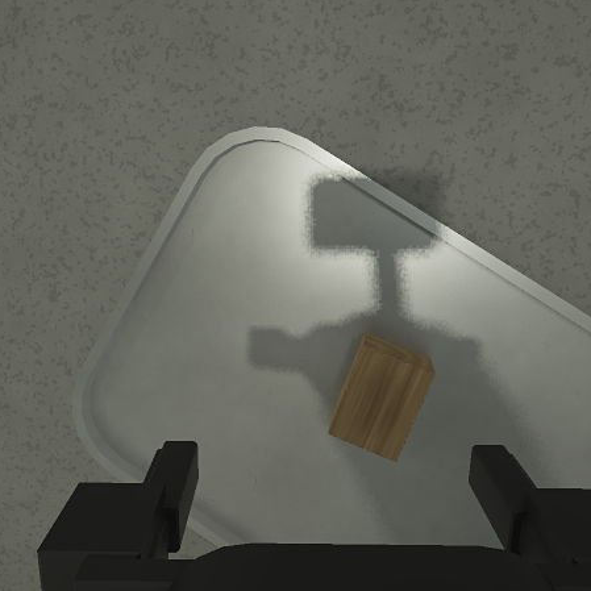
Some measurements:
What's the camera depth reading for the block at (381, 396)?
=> Roughly 26.9 cm from the viewpoint.
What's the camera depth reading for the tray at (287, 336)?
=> Roughly 29.9 cm from the viewpoint.
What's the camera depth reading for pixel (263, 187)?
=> Roughly 28.6 cm from the viewpoint.
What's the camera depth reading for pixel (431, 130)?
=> Roughly 27.1 cm from the viewpoint.
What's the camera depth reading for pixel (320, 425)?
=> Roughly 30.6 cm from the viewpoint.
